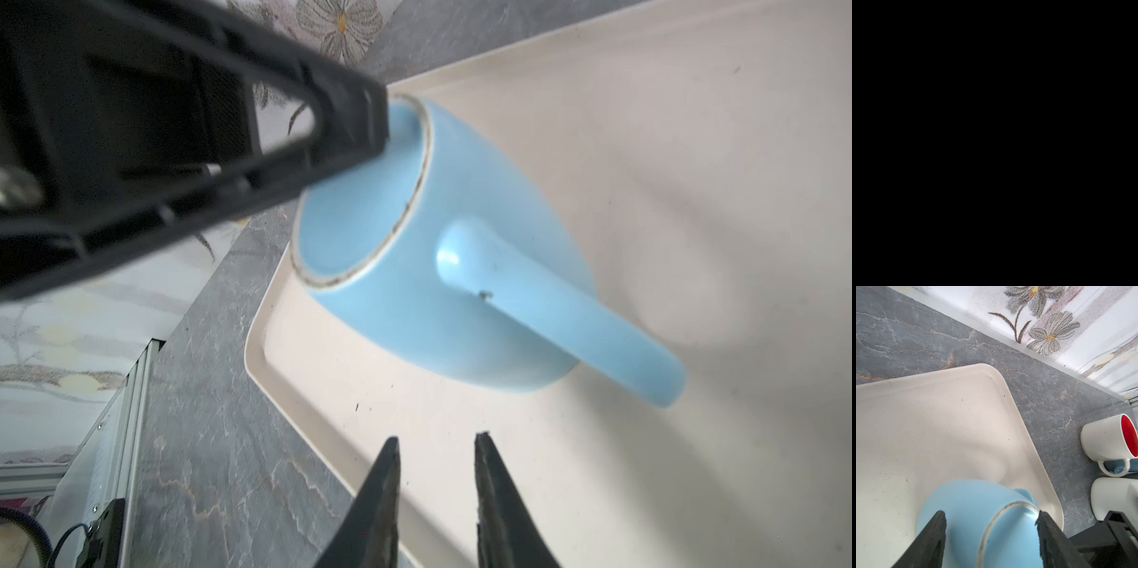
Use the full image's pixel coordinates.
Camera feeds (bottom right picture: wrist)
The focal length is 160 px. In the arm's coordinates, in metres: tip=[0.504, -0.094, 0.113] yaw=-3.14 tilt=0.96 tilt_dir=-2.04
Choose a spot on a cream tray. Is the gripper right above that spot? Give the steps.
Cream tray: pixel (859, 446)
Where the gripper would land: (942, 506)
Gap right in the picture ≈ -0.081 m
Gap up in the picture ≈ 0.050 m
Picture right, in the arm's axes = (cos(yaw), sin(yaw)) = (cos(-3.14), sin(-3.14)) = (-1.000, -0.002)
Picture up, in the arm's axes = (-sin(yaw), cos(yaw)) = (0.002, -1.000)
Move = gap right × picture right + gap up × picture up = -0.081 × (-1.000, -0.002) + 0.050 × (0.002, -1.000) = (0.081, -0.050) m
Target = tip + move = (0.504, -0.094) + (0.081, -0.050) = (0.585, -0.144) m
Length of the move = √(0.081² + (-0.050)²) = 0.095 m
Lined up (within 0.02 m)? 0.095 ≥ 0.02, so no
